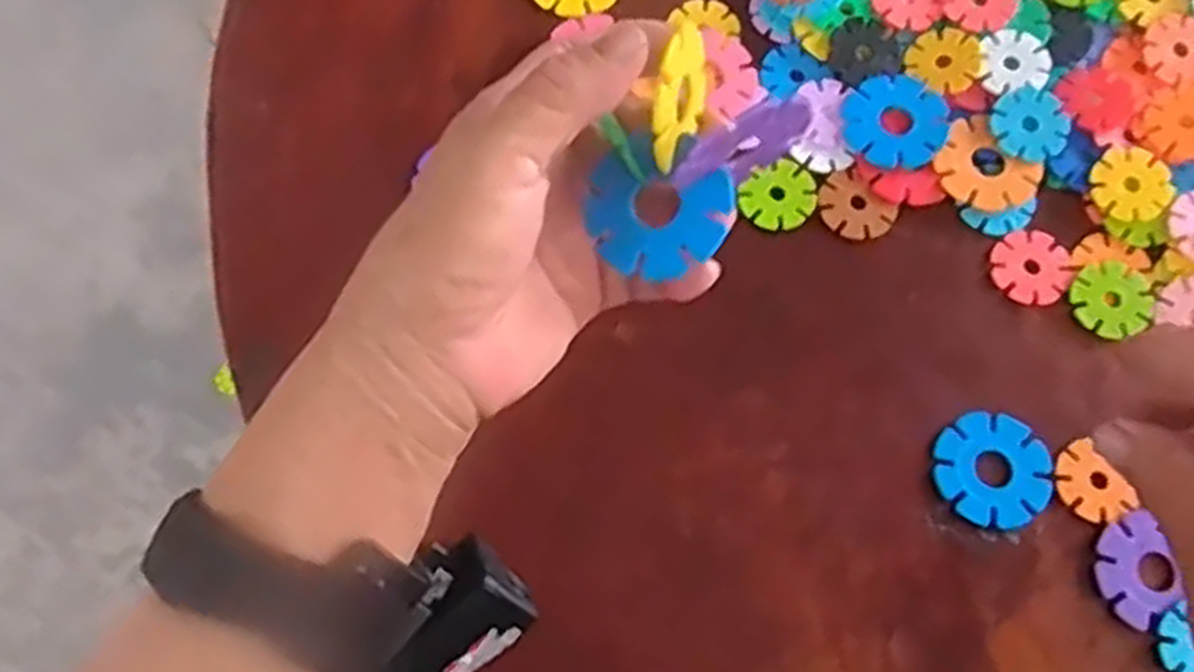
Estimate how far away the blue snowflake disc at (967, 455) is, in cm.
37.8
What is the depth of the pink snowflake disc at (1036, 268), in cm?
40.3
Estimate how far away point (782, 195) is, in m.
0.41
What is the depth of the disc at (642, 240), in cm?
28.9
